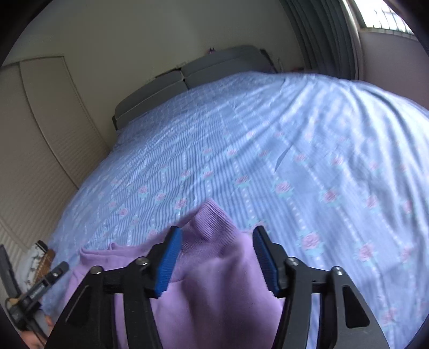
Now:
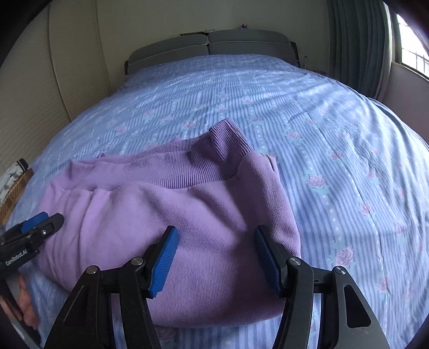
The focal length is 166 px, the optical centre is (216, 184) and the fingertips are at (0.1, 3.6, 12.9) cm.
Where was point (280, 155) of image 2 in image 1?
[270, 223]
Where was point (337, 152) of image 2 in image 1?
[331, 191]
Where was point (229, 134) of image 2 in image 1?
[214, 218]
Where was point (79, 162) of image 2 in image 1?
[95, 253]
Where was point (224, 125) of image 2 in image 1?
[208, 210]
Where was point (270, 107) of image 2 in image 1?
[255, 154]
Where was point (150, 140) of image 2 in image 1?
[150, 226]
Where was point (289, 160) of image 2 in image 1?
[280, 225]
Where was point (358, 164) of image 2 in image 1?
[356, 195]
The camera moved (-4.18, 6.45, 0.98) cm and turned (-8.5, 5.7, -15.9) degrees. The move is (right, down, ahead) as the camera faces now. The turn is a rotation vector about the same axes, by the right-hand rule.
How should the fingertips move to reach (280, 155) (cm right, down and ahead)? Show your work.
In image 1: (270, 223)
Lens distortion: too large to triangulate
Depth ≈ 18.5 cm
Right of the camera ≈ 7.5 cm
Down from the camera ≈ -3.5 cm
Offset = (right, down, depth) − fingertips = (7.5, -3.5, 18.5) − (0.1, 3.6, 12.9) = (7.4, -7.1, 5.6) cm
If I closed now, would that point be between the fingertips? no
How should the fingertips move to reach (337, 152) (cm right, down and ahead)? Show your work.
In image 1: (331, 191)
Lens distortion: too large to triangulate
Depth ≈ 18.2 cm
Right of the camera ≈ 16.7 cm
Down from the camera ≈ -4.4 cm
Offset = (right, down, depth) − fingertips = (16.7, -4.4, 18.2) − (0.1, 3.6, 12.9) = (16.6, -8.0, 5.3) cm
If I closed now, would that point be between the fingertips? no
